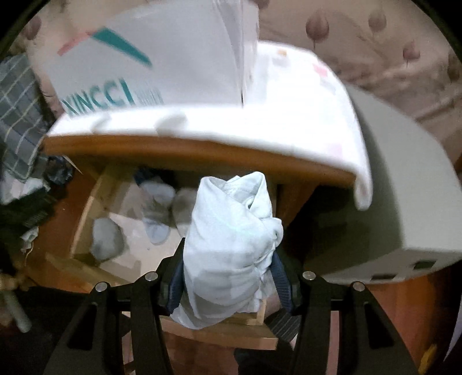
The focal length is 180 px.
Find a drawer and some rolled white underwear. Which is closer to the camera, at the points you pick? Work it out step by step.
Drawer: at (87, 208), depth ≈ 28.2 cm
Rolled white underwear: at (231, 248), depth ≈ 8.6 cm
Depths: 8.6 < 28.2
Closer: rolled white underwear
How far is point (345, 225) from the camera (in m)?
0.267
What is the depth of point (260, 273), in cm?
9.6
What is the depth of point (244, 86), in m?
0.154
